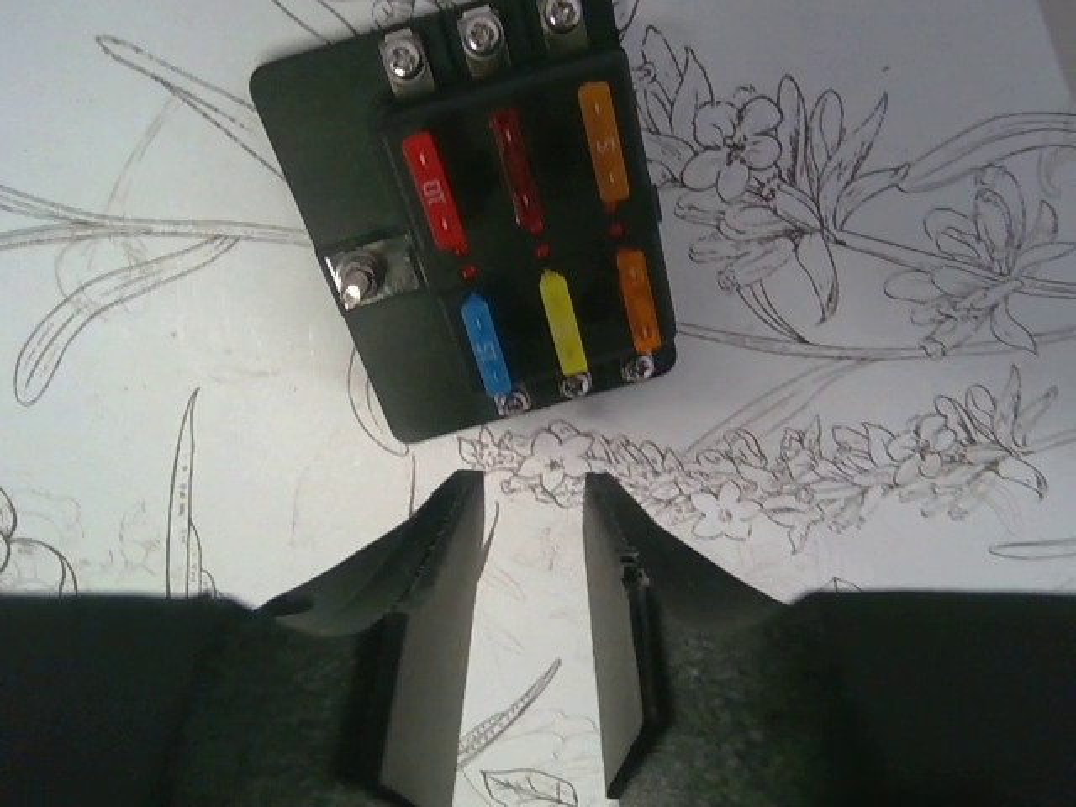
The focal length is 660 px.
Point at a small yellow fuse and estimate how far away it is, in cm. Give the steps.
Location: (555, 286)
Endpoints: (548, 269), (576, 373)
Apparent span = √((576 − 548)² + (373 − 269)²) = 108 px
Actual span ≈ 2.1 cm
Distance = focal length × actual span ÷ apparent span = 660 × 2.1 ÷ 108 = 12.8 cm
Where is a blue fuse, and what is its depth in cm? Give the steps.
Location: (476, 315)
Endpoints: (470, 295), (500, 395)
Apparent span = √((500 − 470)² + (395 − 295)²) = 104 px
Actual span ≈ 2.0 cm
Distance = focal length × actual span ÷ apparent span = 660 × 2.0 ÷ 104 = 12.7 cm
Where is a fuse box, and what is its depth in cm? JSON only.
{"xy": [461, 155], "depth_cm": 11.3}
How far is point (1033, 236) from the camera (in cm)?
15.6
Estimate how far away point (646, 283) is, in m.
0.121
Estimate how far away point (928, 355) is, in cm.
16.8
